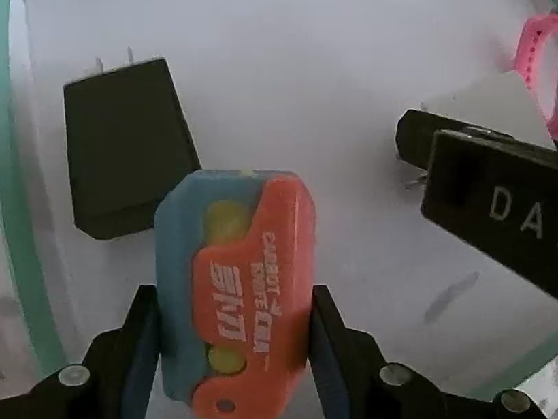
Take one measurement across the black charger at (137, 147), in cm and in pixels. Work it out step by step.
Real size ≈ 3.9 cm
Opposite edges: (68, 166), (190, 134)
Apparent size = √((190 - 68)² + (166 - 134)²) = 126 px
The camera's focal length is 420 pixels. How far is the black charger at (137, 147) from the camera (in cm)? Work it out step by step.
Depth = focal length × real size / apparent size = 420 × 3.9 / 126 = 13.0 cm
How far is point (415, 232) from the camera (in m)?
0.151
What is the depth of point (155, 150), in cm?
12.6
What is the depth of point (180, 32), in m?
0.168
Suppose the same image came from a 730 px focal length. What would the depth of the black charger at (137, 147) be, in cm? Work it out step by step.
Depth = focal length × real size / apparent size = 730 × 3.9 / 126 = 22.6 cm
